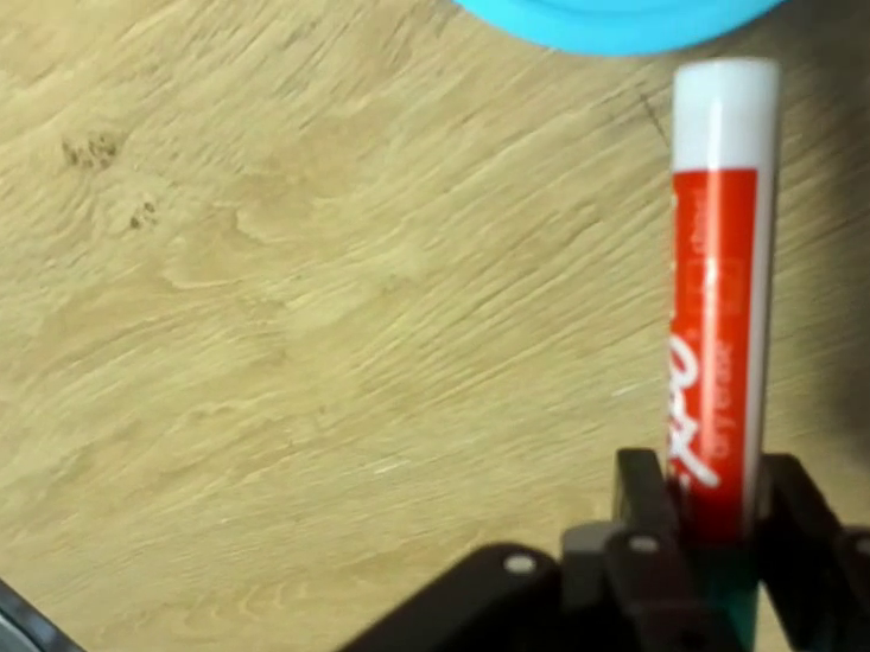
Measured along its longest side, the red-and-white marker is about 79 mm.
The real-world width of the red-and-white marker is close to 15 mm.
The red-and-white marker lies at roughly 142 mm from the camera.
